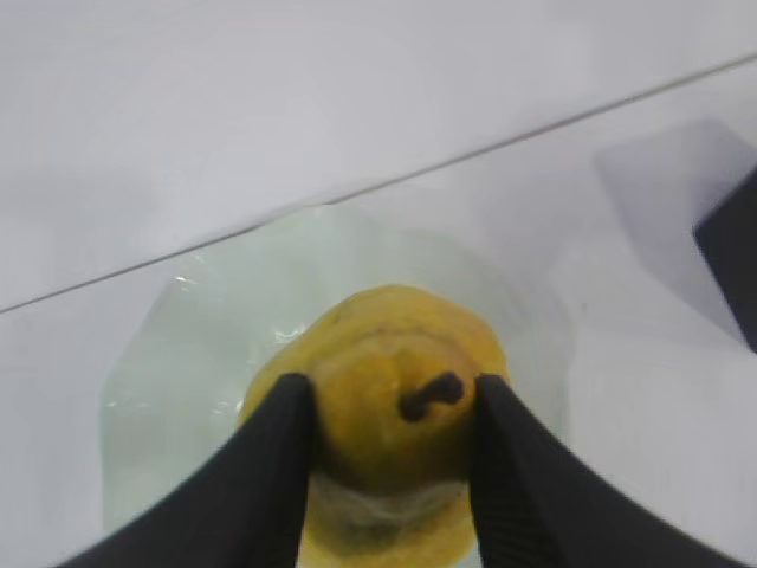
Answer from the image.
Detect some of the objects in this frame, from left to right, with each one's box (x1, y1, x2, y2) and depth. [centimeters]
- pale green plate: [102, 206, 562, 530], 31.4 cm
- black box: [694, 170, 757, 353], 28.6 cm

